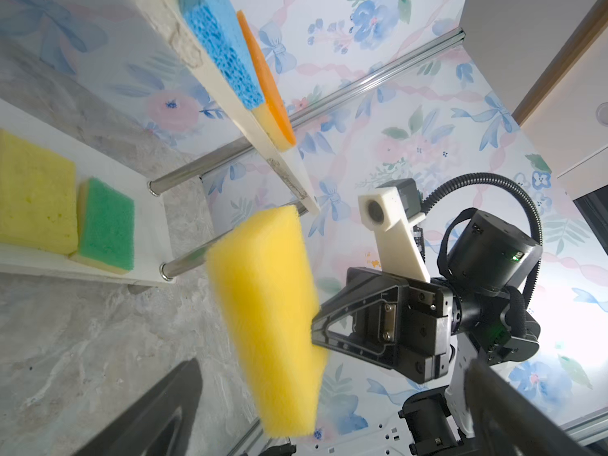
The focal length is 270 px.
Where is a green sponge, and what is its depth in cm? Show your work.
Position in the image: (105, 207)
Edge pixels: (100, 268), (112, 188)
Size in pixels = √((112 - 100)² + (268 - 188)²) = 81 px
Physical size ≈ 11.4 cm
Distance = focal length · physical size / size in pixels = 270 · 11.4 / 81 = 38.0 cm
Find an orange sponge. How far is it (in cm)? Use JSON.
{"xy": [274, 100], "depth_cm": 23.9}
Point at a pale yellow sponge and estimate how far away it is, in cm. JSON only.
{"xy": [257, 262], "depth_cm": 13.1}
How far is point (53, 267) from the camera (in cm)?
30.6
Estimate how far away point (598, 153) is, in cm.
177.5
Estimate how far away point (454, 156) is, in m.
0.816
